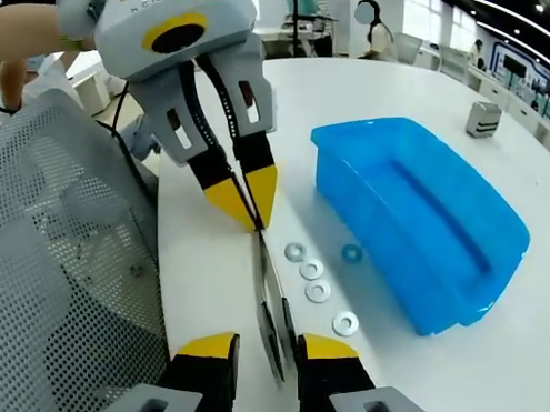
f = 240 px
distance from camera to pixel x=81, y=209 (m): 0.13
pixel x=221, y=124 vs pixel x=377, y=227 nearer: pixel x=377, y=227
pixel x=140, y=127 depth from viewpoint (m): 0.73
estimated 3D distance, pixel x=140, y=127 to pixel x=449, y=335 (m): 0.96
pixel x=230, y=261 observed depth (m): 0.16
